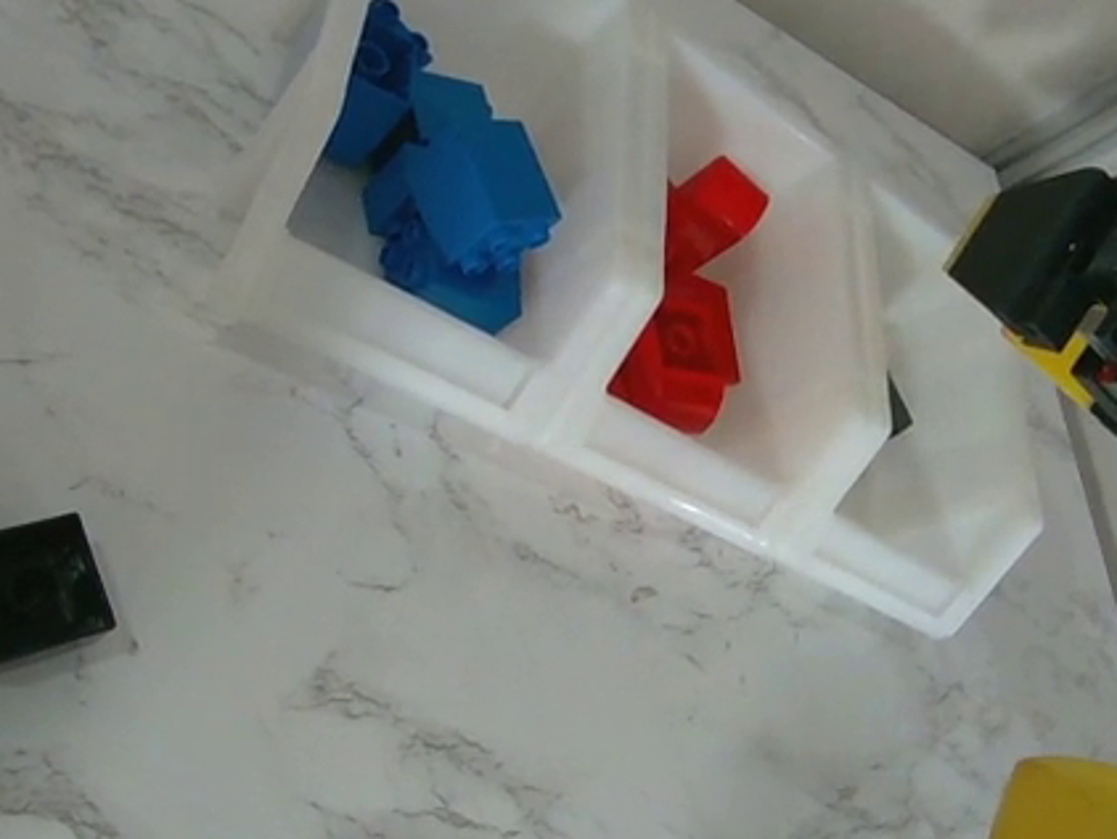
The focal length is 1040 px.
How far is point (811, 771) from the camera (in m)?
0.428
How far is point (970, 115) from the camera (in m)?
0.760
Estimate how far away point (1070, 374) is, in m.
0.378
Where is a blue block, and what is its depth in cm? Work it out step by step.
Pixel: (483, 197)
Endpoints: (454, 130), (508, 260)
Apparent size = √((508 - 454)² + (260 - 130)²) = 141 px
Real size ≈ 4.5 cm
Depth = focal length × real size / apparent size = 1040 × 4.5 / 141 = 33.2 cm
